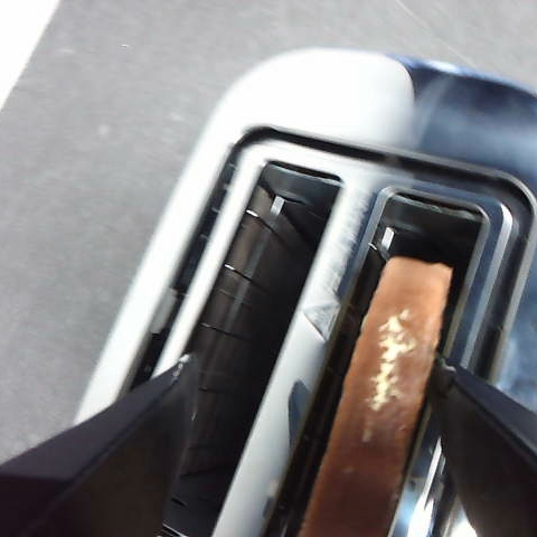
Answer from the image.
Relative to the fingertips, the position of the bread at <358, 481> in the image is lower.
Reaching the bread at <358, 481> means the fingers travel 11 millimeters right, 21 millimeters down and 16 millimeters back.
